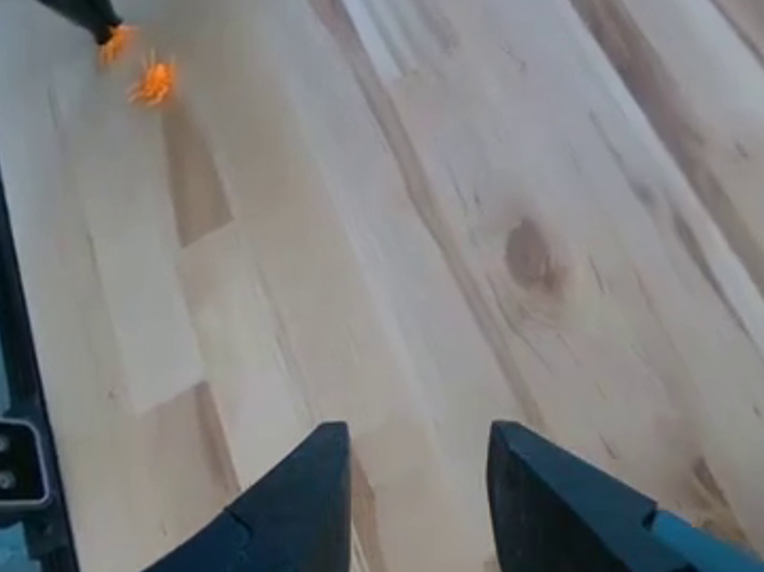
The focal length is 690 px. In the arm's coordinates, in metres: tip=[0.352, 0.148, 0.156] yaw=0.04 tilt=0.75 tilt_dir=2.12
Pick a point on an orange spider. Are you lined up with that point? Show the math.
Orange spider: pixel (154, 86)
Where the gripper would land if it went straight down: (579, 493)
Error right in the image ≈ -0.205 m
Error up in the image ≈ 0.221 m
Image right, in the arm's axes = (cos(yaw), sin(yaw)) = (cos(0.04), sin(0.04)) = (0.999, 0.040)
Image up, in the arm's axes = (-sin(yaw), cos(yaw)) = (-0.040, 0.999)
Move = error right × image right + error up × image up = -0.205 × (0.999, 0.040) + 0.221 × (-0.040, 0.999) = (-0.214, 0.213) m
New position = tip + move = (0.352, 0.148) + (-0.214, 0.213) = (0.138, 0.361) m
Distance to move = √((-0.214)² + 0.213²) = 0.302 m
Lined up (within 0.02 m)? 0.302 ≥ 0.02, so no
